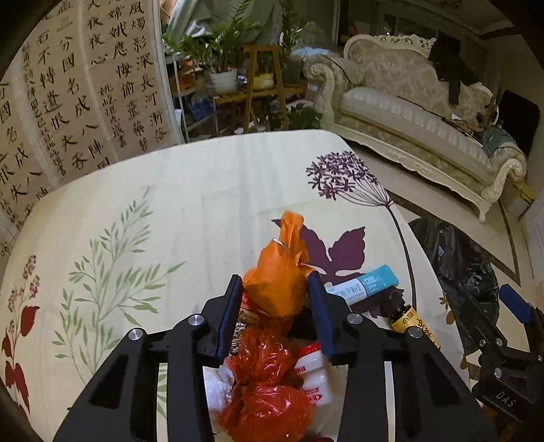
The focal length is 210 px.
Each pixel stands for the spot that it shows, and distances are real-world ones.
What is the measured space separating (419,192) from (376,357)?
1.550 m

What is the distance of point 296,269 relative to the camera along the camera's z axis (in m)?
0.115

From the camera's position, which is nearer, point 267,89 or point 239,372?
point 239,372

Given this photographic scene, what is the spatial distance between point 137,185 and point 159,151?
0.315 feet

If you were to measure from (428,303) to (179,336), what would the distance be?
210 millimetres

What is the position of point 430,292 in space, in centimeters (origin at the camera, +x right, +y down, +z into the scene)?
(15.9, 6.5, 16.1)

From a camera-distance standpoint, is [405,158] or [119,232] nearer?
[119,232]

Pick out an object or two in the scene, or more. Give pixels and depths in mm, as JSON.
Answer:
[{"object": "floral-clothed table", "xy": [190, 211], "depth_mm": 230}, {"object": "orange bag", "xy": [279, 286], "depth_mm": 108}]

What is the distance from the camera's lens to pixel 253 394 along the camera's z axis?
0.083 metres

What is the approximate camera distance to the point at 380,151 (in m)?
1.321

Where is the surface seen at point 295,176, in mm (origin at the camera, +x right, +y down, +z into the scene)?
(28, -68, 268)

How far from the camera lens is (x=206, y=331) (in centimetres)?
7.1

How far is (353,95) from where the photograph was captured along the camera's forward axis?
115.7cm

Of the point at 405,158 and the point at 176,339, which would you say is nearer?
the point at 176,339

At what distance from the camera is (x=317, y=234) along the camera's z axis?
21.0 centimetres

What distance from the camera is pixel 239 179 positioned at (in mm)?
265

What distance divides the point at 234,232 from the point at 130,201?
17.1 cm

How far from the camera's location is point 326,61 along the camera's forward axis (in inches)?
42.50
